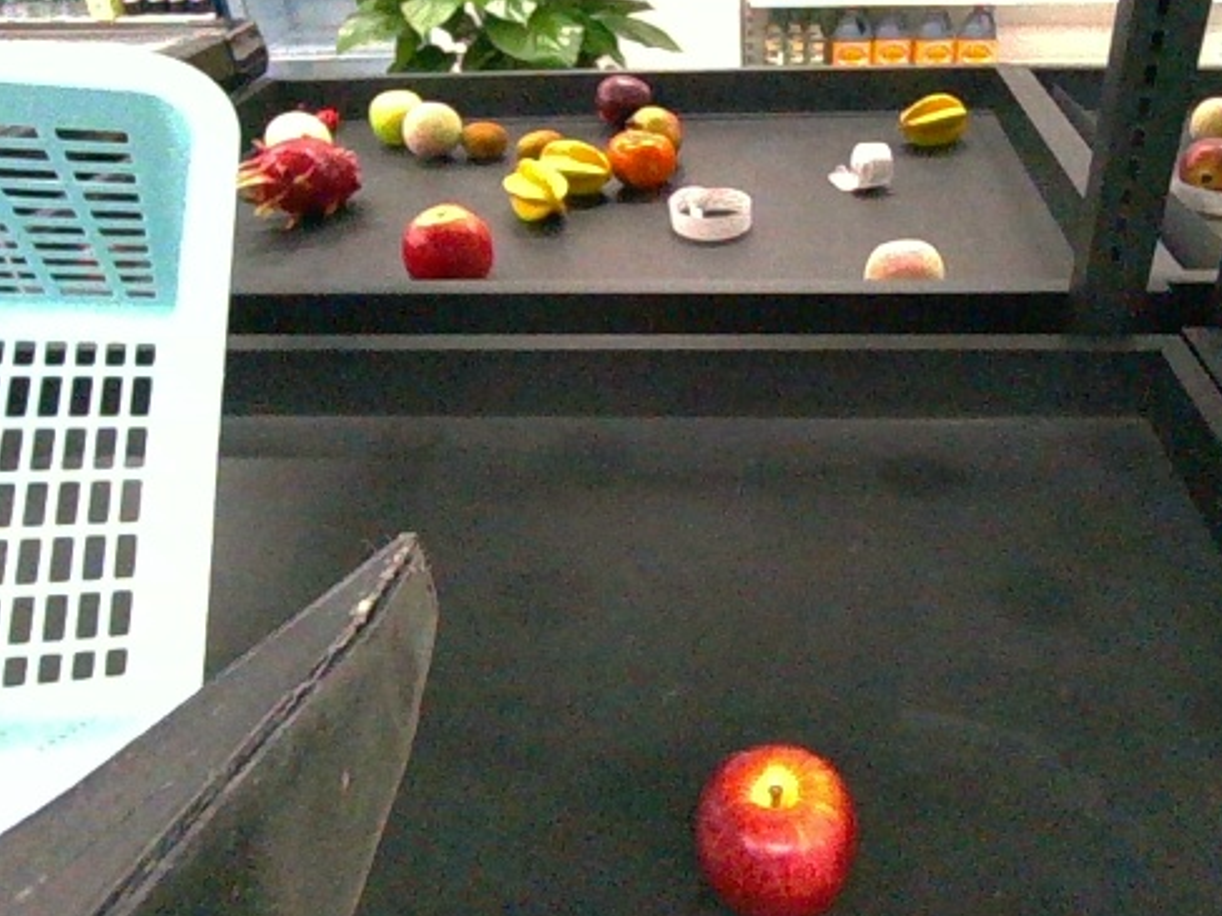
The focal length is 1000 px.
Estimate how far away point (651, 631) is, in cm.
64.8
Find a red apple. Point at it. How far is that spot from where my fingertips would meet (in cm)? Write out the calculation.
Where the fingertips would meet: at (817, 559), depth ≈ 10.0 cm
Red apple: at (776, 829), depth ≈ 45.8 cm
Ahead = object depth − fingertip depth = 45.8 − 10.0 = 35.8 cm
Right of the fingertips ≈ 0.9 cm
Down from the fingertips ≈ 20.5 cm
Total distance = √(ahead² + right² + down²) = √(35.8² + 0.9² + 20.5²) = 41.3 cm
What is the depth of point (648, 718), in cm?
58.9
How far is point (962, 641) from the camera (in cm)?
63.7
